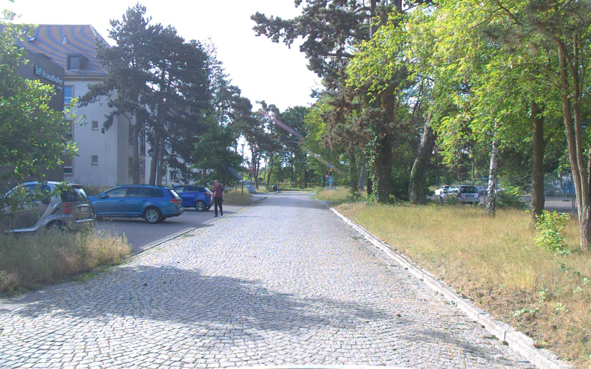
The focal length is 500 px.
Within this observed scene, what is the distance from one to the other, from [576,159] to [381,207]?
12.6 metres

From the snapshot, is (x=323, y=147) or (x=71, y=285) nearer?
(x=71, y=285)

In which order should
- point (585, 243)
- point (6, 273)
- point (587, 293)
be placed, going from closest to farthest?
point (587, 293)
point (6, 273)
point (585, 243)

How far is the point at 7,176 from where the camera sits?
1078 cm

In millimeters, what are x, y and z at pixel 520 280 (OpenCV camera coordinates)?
(2956, 1267, 6669)

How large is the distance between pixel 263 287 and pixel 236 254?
3642 millimetres

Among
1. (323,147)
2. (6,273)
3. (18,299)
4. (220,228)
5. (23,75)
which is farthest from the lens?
(323,147)

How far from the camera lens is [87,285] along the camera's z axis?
25.6 feet

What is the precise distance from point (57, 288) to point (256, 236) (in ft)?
26.2

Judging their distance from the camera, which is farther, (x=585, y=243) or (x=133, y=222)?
(x=133, y=222)

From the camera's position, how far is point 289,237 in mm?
15066

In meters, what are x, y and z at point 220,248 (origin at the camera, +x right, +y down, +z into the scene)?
(-1.98, 1.58, 12.31)

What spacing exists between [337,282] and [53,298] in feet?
13.7

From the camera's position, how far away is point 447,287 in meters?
7.56

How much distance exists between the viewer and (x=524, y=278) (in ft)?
21.9

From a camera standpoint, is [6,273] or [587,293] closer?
[587,293]

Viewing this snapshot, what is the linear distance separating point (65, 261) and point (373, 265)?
5.75 metres

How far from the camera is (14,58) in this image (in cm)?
995

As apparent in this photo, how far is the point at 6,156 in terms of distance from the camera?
9.32 meters

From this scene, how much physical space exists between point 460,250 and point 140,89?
145ft

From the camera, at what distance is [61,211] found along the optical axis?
42.0ft

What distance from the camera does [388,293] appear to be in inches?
287

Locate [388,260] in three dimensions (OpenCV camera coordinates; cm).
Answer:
(195, 167, 1100)
